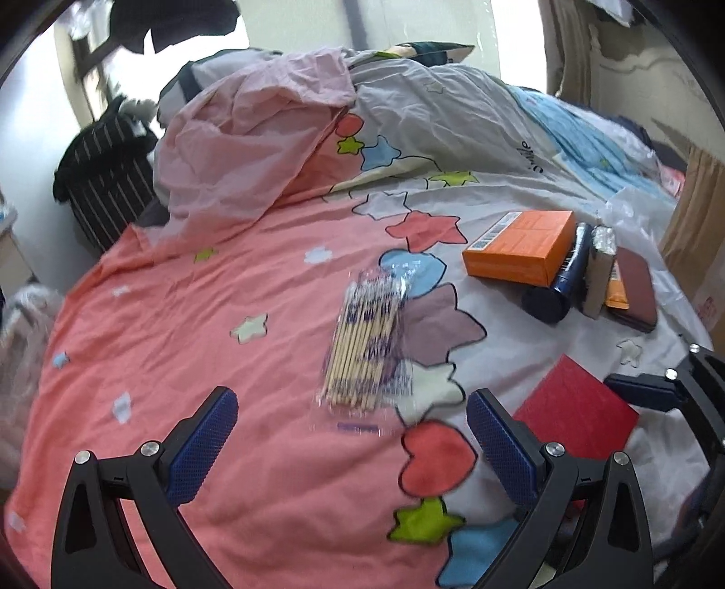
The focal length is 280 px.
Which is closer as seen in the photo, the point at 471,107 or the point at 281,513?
the point at 281,513

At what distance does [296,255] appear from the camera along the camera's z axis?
0.895 feet

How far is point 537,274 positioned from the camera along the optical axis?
162mm

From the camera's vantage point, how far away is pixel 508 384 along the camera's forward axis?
153 mm

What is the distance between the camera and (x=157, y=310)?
0.261 meters

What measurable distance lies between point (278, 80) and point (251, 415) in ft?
1.308

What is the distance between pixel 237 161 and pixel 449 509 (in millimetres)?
415

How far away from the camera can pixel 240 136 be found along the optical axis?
0.978 feet

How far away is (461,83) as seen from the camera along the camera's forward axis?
321 mm

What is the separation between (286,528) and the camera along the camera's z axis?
0.374ft

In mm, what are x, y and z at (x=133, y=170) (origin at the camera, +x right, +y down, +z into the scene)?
(-581, -372, 499)

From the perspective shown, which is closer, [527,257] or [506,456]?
[506,456]

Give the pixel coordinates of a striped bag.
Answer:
(104,177)

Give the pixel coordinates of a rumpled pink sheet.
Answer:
[254,136]

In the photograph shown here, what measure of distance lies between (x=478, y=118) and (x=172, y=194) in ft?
1.568

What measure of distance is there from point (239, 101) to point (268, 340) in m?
0.323

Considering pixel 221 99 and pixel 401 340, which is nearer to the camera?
pixel 401 340

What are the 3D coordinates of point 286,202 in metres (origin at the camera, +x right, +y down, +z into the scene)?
(-0.091, -0.148, 0.356)

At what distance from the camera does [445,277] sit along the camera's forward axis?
0.224 metres
